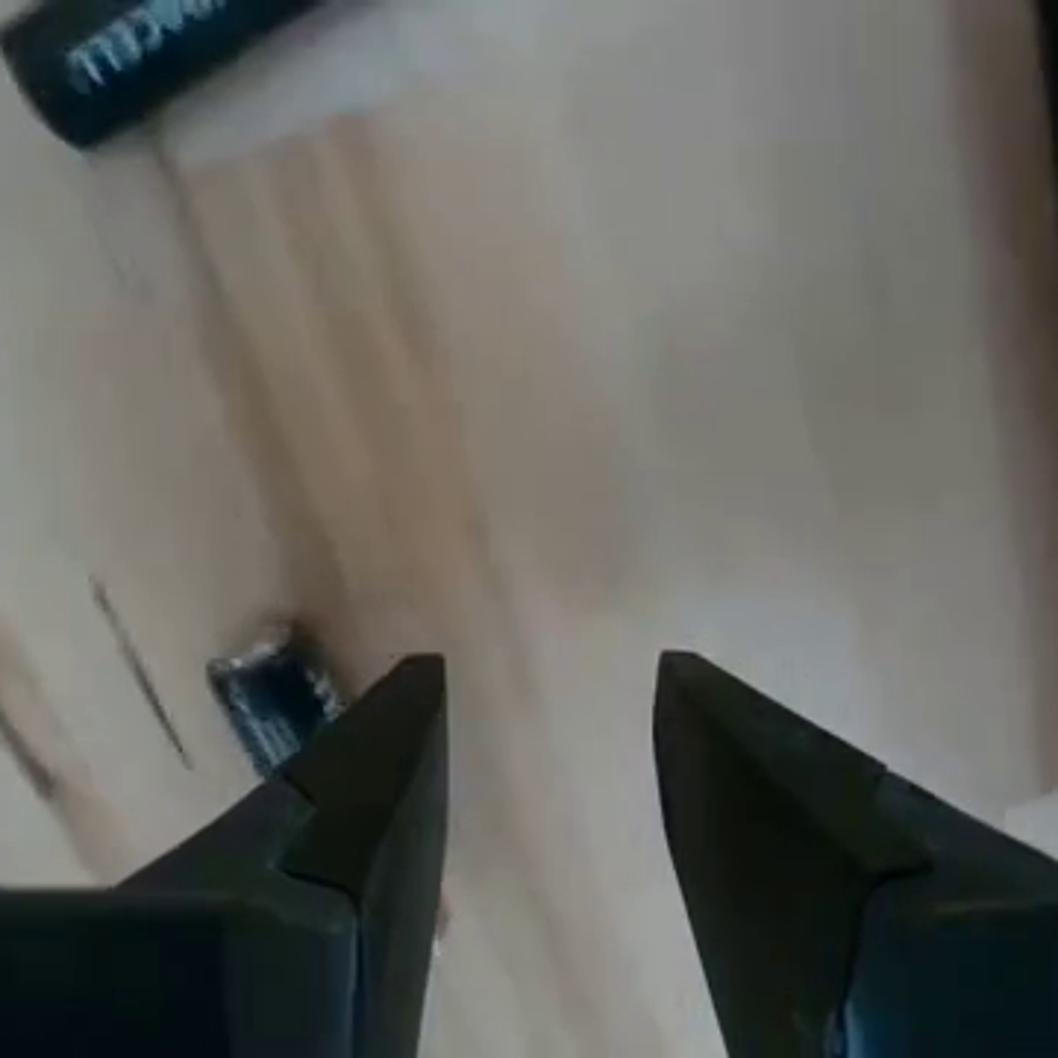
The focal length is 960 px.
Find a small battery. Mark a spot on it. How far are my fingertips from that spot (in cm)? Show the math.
Where the fingertips would meet: pixel (551, 707), depth ~ 10.9 cm
Small battery: pixel (271, 700), depth ~ 12.0 cm
Forward = object depth - fingertip depth = 12.0 - 10.9 = 1.1 cm
Right of the fingertips ~ -3.4 cm
Down from the fingertips ~ 0.1 cm
Total distance = sqrt(forward**2 + right**2 + down**2) = sqrt(1.1**2 + (-3.4)**2 + 0.1**2) = 3.6 cm
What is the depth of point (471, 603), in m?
0.121
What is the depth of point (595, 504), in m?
0.117
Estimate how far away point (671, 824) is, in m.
0.100
